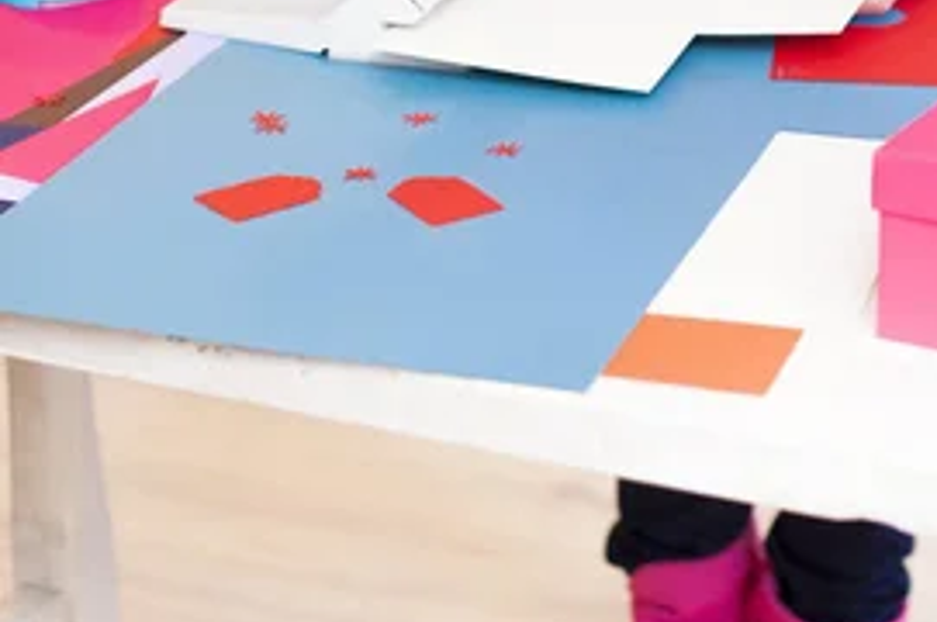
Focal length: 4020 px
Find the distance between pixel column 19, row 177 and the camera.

2.9 m

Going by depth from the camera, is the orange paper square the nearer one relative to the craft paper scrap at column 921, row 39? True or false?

True

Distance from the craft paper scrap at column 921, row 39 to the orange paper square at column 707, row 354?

0.6 m

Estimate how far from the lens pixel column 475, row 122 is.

3.0 m

